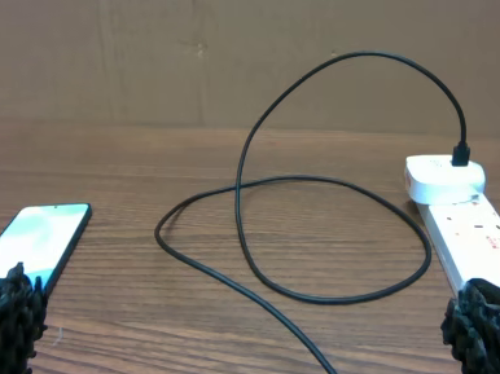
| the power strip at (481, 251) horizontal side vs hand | right |
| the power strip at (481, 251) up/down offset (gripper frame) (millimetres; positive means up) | -148 |
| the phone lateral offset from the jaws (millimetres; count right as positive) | -208 |
